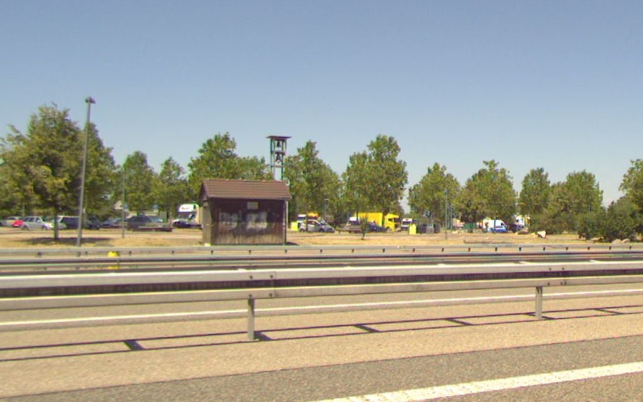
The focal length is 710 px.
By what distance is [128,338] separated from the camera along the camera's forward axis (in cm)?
840

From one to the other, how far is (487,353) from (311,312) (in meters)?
3.88

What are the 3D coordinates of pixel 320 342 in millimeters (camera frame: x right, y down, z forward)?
(13, 1497, 7900)

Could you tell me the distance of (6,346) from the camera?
8.14 metres

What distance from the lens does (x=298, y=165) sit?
71.4 metres

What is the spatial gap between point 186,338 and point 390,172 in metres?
64.8

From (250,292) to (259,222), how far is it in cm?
3553

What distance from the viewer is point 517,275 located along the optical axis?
908cm

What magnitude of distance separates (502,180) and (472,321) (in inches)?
2735

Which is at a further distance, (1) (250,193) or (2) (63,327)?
(1) (250,193)

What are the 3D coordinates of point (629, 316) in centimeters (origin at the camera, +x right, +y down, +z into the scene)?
(430, 157, 931)

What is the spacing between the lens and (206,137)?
68.2 meters

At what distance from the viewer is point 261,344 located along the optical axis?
797 centimetres

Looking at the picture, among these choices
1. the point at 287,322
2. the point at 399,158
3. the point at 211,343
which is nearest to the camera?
the point at 211,343

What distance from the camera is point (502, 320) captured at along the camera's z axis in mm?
9176

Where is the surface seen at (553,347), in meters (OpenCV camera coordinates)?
(2.47, 1.52, 7.23)

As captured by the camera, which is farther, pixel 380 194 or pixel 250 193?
pixel 380 194

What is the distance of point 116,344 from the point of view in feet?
26.6

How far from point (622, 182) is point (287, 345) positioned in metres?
65.6

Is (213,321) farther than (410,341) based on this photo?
Yes

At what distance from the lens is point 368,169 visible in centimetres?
7337

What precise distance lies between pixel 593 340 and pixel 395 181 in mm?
67053

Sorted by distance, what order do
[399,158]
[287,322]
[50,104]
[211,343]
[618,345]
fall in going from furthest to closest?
[399,158]
[50,104]
[287,322]
[211,343]
[618,345]
